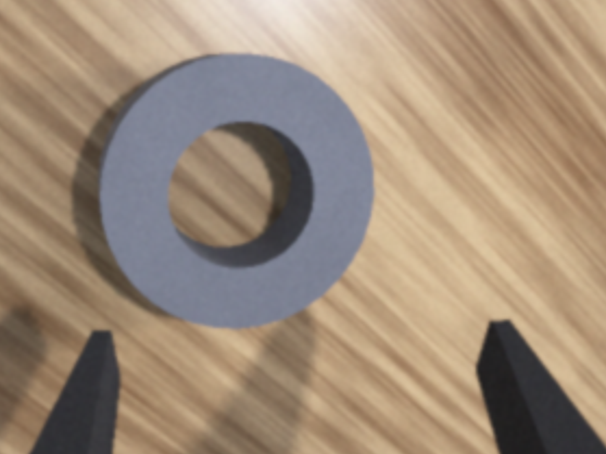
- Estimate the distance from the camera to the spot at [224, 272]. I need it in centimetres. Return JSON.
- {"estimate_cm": 16.1}
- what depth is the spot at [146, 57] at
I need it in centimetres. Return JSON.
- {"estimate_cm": 16.4}
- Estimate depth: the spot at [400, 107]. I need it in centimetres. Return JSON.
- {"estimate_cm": 18.4}
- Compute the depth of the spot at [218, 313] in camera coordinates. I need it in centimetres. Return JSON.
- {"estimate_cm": 16.3}
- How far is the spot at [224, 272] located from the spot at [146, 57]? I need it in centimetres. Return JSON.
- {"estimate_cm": 5.1}
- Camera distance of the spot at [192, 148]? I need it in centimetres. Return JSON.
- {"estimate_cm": 17.2}
